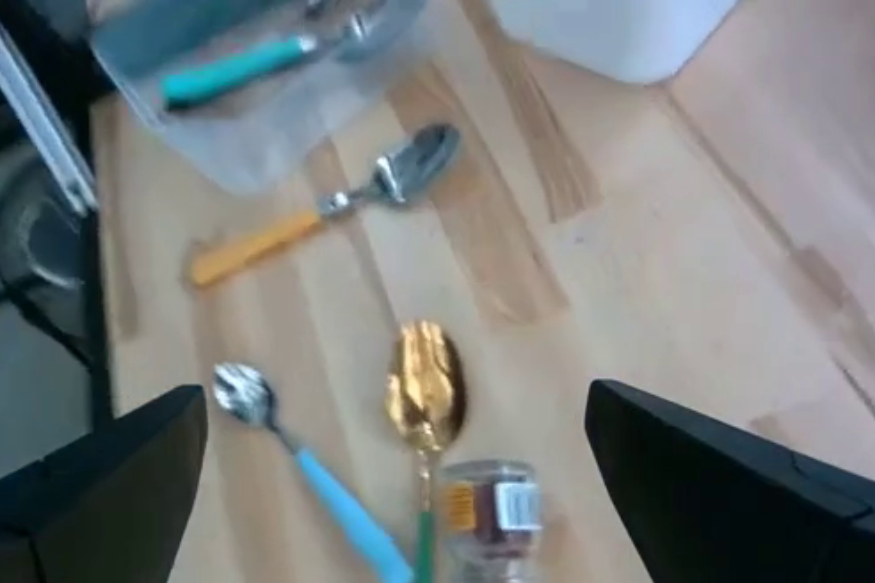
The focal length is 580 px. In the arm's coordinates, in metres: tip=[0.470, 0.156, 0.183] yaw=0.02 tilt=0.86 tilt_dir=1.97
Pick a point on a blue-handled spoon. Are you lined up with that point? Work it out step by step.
Blue-handled spoon: pixel (246, 399)
Spot straight below the gripper: (527, 501)
Gap right in the picture: about -0.147 m
Gap up in the picture: about 0.061 m
Picture right, in the arm's axes = (cos(yaw), sin(yaw)) = (cos(0.02), sin(0.02)) = (1.000, 0.020)
Picture up, in the arm's axes = (-sin(yaw), cos(yaw)) = (-0.020, 1.000)
Move = gap right * picture right + gap up * picture up = -0.147 * (1.000, 0.020) + 0.061 * (-0.020, 1.000) = (-0.148, 0.058) m
Target = tip + move = (0.470, 0.156) + (-0.148, 0.058) = (0.322, 0.214) m
Distance to move = sqrt((-0.148)^2 + 0.058^2) = 0.159 m
Lined up (within 0.02 m)? 0.159 >= 0.02, so no
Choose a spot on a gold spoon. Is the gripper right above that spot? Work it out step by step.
Gold spoon: pixel (424, 379)
Spot straight below the gripper: (527, 501)
Gap right in the picture: about -0.043 m
Gap up in the picture: about 0.059 m
Picture right, in the arm's axes = (cos(yaw), sin(yaw)) = (cos(0.02), sin(0.02)) = (1.000, 0.020)
Picture up, in the arm's axes = (-sin(yaw), cos(yaw)) = (-0.020, 1.000)
Move = gap right * picture right + gap up * picture up = -0.043 * (1.000, 0.020) + 0.059 * (-0.020, 1.000) = (-0.044, 0.058) m
Target = tip + move = (0.470, 0.156) + (-0.044, 0.058) = (0.426, 0.214) m
Distance to move = sqrt((-0.044)^2 + 0.058^2) = 0.073 m
Lined up (within 0.02 m)? 0.073 >= 0.02, so no
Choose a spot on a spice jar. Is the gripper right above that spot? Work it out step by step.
Spice jar: pixel (491, 491)
Spot straight below the gripper: (527, 501)
Gap right in the picture: about -0.013 m
Gap up in the picture: about 0.004 m
Picture right, in the arm's axes = (cos(yaw), sin(yaw)) = (cos(0.02), sin(0.02)) = (1.000, 0.020)
Picture up, in the arm's axes = (-sin(yaw), cos(yaw)) = (-0.020, 1.000)
Move = gap right * picture right + gap up * picture up = -0.013 * (1.000, 0.020) + 0.004 * (-0.020, 1.000) = (-0.013, 0.004) m
Target = tip + move = (0.470, 0.156) + (-0.013, 0.004) = (0.457, 0.160) m
Distance to move = sqrt((-0.013)^2 + 0.004^2) = 0.014 m
Lined up (within 0.02 m)? 0.014 < 0.02, so yes
